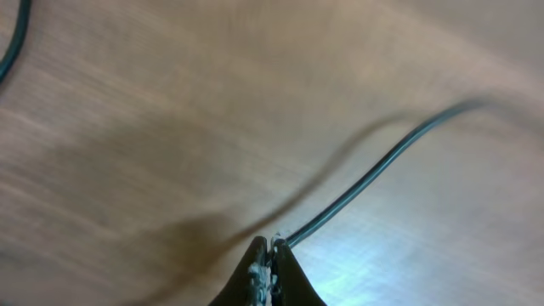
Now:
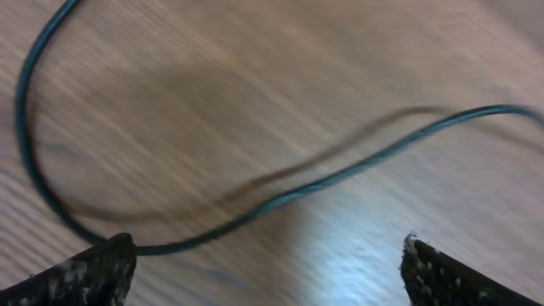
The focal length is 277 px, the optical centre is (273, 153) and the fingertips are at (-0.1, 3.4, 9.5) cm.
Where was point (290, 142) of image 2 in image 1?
[266, 184]
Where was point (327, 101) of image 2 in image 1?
[295, 133]
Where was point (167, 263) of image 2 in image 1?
out of view
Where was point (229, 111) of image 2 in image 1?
[194, 166]
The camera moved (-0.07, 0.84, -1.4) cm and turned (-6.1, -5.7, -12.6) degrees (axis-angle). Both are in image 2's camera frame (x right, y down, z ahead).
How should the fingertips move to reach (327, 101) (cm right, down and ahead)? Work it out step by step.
In image 1: (295, 133)
Lens distortion: small
Corrected for the turn = (295, 133) rotated by (6.1, 5.7, 12.6) degrees = (331, 111)
Disparity in y = 111 - 101 = 10 px
Pixels from centre = 111 - 153 = -42 px
Depth = (focal length * move down - pixels from centre * move ahead) / disparity = (277 * 0.84 - (-42) * (-1.4)) / 10 = (232.68 - 58.8) / 10 = 173.88 / 10 = 17.4 cm
Right of the camera = (x - centre x) * depth / focal length = (327 - 273) * 17.4 / 277 = 3.4 cm
Down from the camera = (y - centre y) * depth / focal length = (101 - 153) * 17.4 / 277 = -3.3 cm
Offset = (right, down, depth) - fingertips = (3.4, -3.3, 17.4) - (-0.1, 3.4, 9.5) = (3.5, -6.7, 7.9) cm
Between the fingers? no
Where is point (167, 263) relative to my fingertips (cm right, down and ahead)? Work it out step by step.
In image 1: out of view, so can't triangulate
Estimated depth: about 14.6 cm
Right of the camera = (x - centre x) * depth / focal length = (167 - 273) * 14.6 / 277 = -5.6 cm
Down from the camera = (y - centre y) * depth / focal length = (263 - 153) * 14.6 / 277 = 5.8 cm
Offset = (right, down, depth) - fingertips = (-5.6, 5.8, 14.6) - (-0.1, 3.4, 9.5) = (-5.5, 2.4, 5.1) cm
Between the fingers? no
